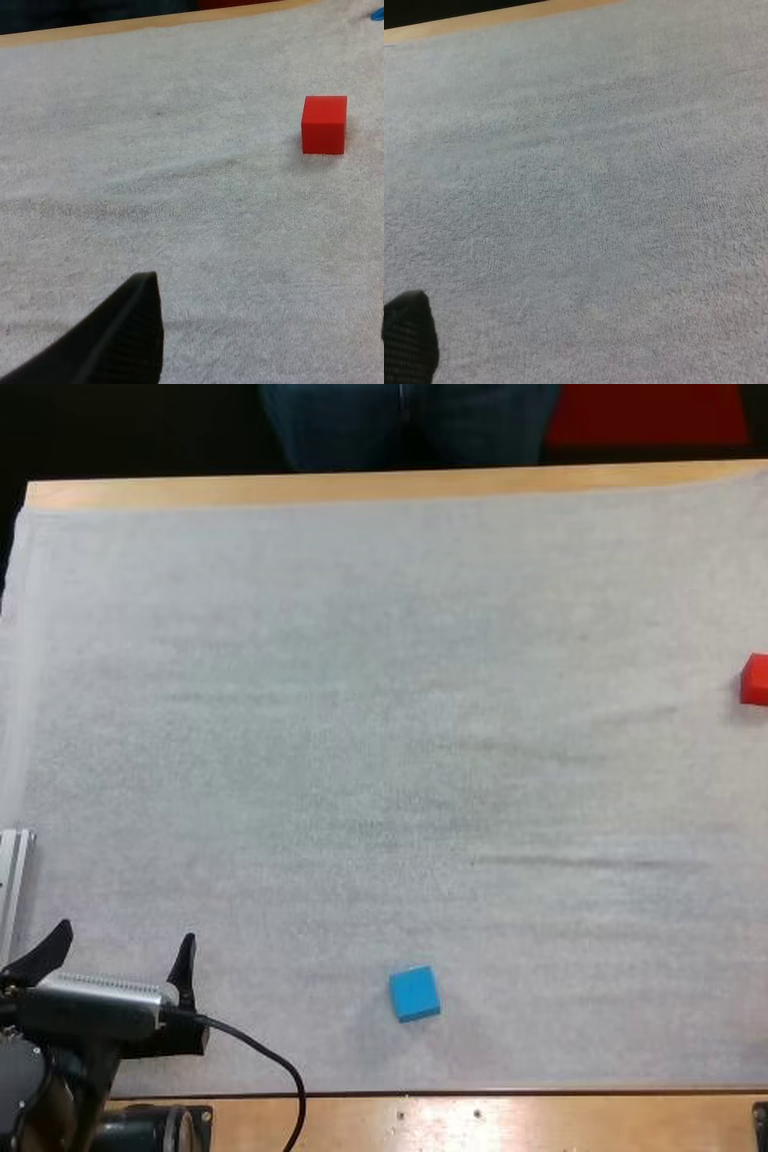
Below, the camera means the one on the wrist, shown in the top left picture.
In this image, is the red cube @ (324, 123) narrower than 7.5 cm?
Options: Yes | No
Yes

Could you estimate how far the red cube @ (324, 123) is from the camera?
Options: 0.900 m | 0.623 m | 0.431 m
0.431 m

